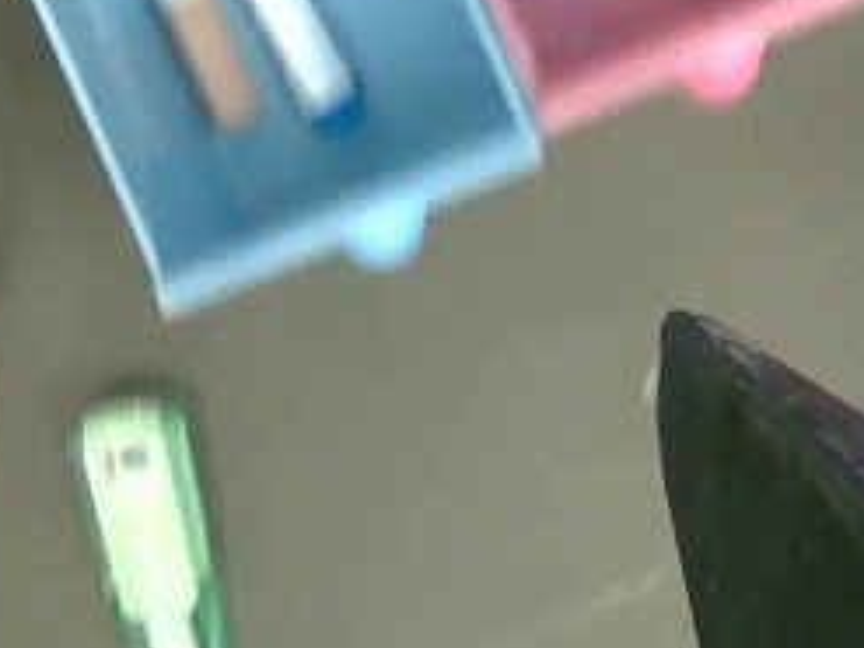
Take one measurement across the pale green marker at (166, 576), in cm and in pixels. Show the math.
True span ≈ 2.4 cm
Opposite edges: (111, 587), (211, 568)
Span in the image = √((211 − 111)² + (587 − 568)²) = 102 px
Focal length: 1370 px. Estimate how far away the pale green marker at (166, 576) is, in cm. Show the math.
Distance from the camera = focal length × true span / span in the image = 1370 × 2.4 / 102 = 32.2 cm
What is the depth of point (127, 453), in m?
0.315
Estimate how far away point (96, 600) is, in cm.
33.2
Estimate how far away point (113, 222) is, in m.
0.323
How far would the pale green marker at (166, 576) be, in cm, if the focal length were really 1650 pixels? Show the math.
Distance from the camera = focal length × true span / span in the image = 1650 × 2.4 / 102 = 38.8 cm
